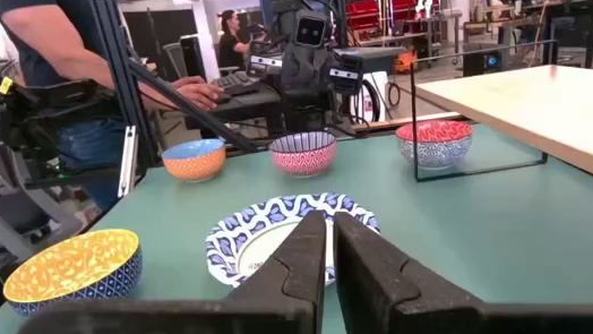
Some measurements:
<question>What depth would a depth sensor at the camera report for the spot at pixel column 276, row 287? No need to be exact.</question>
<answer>6 centimetres.</answer>
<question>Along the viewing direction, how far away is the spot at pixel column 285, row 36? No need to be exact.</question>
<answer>63 centimetres.</answer>
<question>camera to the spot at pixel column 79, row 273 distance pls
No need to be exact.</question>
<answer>42 centimetres.</answer>
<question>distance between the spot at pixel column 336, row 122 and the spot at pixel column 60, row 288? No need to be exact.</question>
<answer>60 centimetres.</answer>
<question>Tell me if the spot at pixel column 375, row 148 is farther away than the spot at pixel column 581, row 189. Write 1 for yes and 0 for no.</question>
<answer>1</answer>
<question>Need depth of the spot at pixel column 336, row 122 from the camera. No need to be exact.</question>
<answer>83 centimetres.</answer>
